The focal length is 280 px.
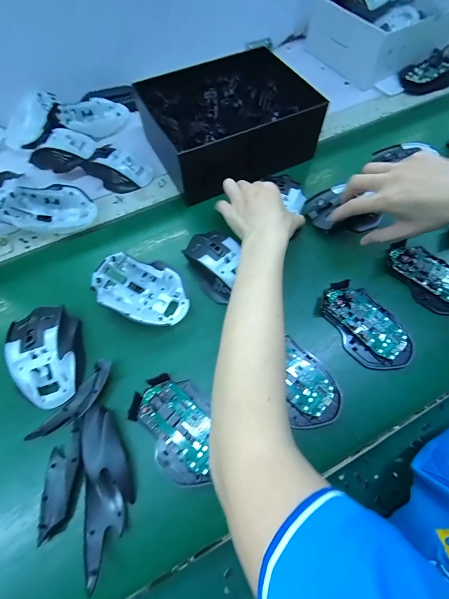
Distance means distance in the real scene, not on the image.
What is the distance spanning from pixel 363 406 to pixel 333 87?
617 millimetres

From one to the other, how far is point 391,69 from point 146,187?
0.515m

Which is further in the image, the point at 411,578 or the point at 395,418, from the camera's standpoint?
the point at 395,418

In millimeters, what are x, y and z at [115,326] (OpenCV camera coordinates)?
(-137, 34, 353)

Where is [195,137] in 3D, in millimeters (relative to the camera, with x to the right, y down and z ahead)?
(-43, -240, 419)

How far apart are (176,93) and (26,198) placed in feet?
0.884

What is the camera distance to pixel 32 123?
47.4cm

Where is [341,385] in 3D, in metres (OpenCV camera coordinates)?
(0.129, 0.095, 0.313)

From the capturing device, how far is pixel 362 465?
0.917ft

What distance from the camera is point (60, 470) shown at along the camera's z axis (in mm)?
275

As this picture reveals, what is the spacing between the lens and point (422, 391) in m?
0.314

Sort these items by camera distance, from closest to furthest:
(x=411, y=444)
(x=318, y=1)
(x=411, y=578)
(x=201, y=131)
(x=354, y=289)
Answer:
1. (x=411, y=578)
2. (x=411, y=444)
3. (x=354, y=289)
4. (x=201, y=131)
5. (x=318, y=1)

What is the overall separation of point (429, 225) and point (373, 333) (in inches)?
5.08

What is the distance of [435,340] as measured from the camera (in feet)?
1.095

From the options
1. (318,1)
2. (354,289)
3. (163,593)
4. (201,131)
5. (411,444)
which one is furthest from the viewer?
(318,1)

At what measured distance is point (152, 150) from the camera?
18.18 inches

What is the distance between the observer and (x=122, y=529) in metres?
0.251

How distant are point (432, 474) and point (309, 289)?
0.701 ft

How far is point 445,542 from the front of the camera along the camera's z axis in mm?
162

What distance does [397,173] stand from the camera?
297 millimetres

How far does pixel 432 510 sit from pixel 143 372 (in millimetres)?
274

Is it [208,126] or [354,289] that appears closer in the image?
[354,289]

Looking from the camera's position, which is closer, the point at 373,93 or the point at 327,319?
the point at 327,319
